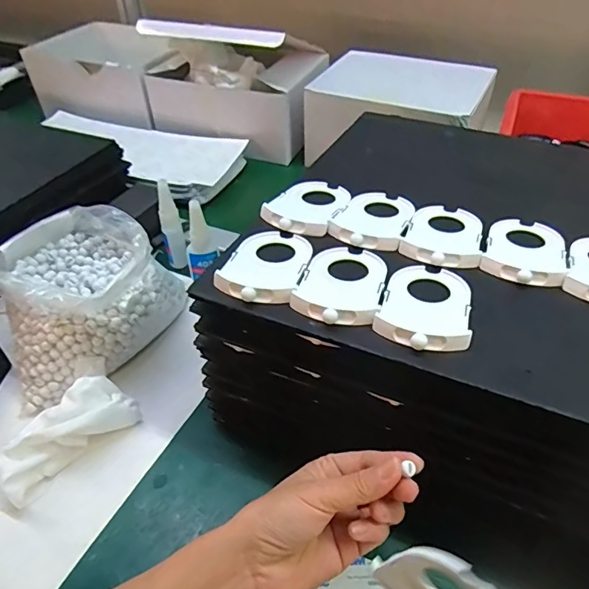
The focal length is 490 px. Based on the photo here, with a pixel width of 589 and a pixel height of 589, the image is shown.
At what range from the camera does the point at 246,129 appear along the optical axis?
79.7 centimetres

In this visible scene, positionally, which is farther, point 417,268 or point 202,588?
point 417,268

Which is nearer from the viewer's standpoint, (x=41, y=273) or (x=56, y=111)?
(x=41, y=273)

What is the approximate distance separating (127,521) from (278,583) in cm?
15.4

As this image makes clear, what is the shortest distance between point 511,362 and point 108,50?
3.359 feet

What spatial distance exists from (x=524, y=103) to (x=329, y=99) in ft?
1.030

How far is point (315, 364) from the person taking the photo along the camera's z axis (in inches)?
14.28

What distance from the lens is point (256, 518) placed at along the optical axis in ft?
0.921

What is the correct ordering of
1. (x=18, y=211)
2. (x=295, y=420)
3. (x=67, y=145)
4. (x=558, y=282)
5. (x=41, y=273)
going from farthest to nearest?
(x=67, y=145) > (x=18, y=211) > (x=41, y=273) > (x=295, y=420) > (x=558, y=282)

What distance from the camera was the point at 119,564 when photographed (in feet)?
1.133

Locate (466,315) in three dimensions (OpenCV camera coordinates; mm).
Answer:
(111, 14, 309)

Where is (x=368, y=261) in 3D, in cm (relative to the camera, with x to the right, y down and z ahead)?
(5.5, -2.3, 35.9)

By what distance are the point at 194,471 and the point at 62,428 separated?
4.43 inches

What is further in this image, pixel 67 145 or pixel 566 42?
pixel 566 42

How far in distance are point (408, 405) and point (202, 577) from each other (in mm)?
174

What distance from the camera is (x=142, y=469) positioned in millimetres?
402

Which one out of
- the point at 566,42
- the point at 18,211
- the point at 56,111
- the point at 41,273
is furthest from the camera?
the point at 566,42

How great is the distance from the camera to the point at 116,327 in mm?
432

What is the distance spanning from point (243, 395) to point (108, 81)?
2.215ft

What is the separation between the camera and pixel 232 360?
38.3cm

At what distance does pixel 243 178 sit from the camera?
0.785 metres

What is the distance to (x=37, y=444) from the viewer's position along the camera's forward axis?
0.387m

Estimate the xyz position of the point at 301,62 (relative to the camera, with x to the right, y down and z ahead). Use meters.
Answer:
(0.012, -0.369, 0.822)
